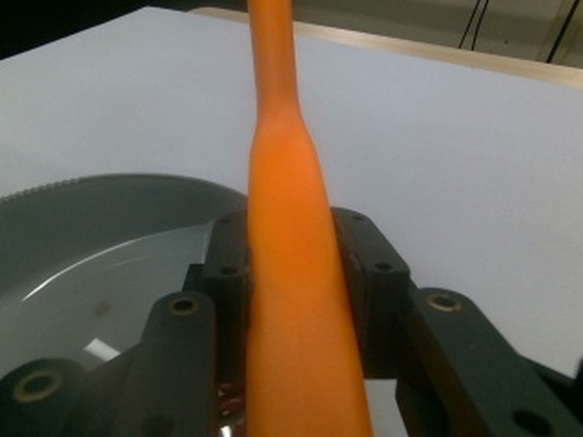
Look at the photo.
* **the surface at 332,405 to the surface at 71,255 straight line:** 16 cm.
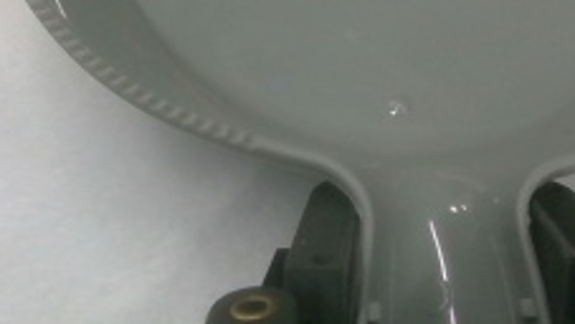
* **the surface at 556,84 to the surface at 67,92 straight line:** 13 cm.
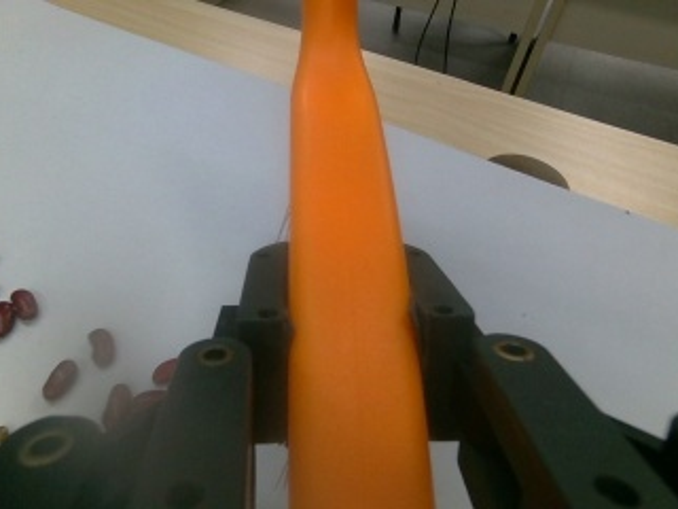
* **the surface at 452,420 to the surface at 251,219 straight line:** 15 cm.
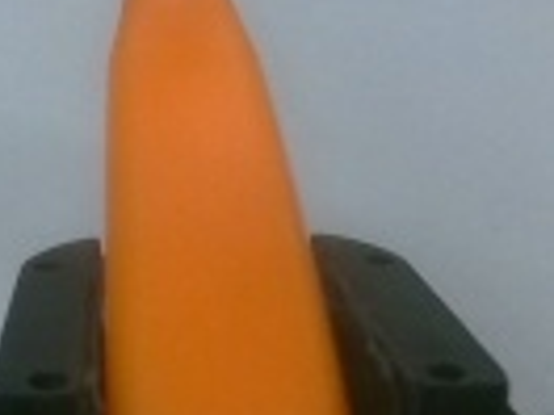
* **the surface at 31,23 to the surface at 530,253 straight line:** 15 cm.
